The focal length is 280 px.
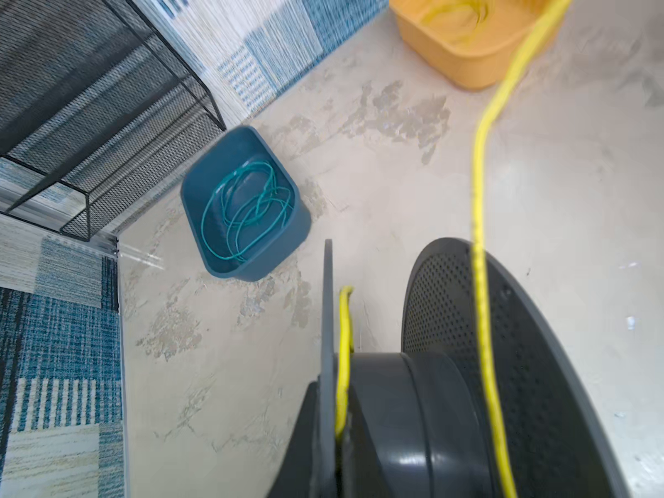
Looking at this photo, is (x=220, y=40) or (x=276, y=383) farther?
(x=220, y=40)

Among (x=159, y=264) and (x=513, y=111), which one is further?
(x=159, y=264)

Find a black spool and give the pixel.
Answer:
[416,410]

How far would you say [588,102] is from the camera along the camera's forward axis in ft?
1.067

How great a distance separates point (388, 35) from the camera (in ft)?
1.663

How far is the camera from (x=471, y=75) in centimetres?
36.4

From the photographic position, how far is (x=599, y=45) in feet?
1.130

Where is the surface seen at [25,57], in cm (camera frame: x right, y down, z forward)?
(-45.6, -26.7, 40.7)

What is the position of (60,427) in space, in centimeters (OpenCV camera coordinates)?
(-40.0, 24.7, 42.1)

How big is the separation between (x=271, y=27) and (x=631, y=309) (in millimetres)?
644

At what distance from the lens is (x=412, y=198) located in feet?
1.218

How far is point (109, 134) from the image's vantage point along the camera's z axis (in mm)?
485

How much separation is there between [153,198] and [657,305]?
78.5 cm

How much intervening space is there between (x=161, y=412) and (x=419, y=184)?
47.5 cm

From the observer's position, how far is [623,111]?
307 millimetres

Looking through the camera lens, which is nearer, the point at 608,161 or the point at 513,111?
the point at 608,161

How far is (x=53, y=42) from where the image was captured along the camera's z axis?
0.410 meters

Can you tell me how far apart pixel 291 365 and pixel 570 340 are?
0.295 m
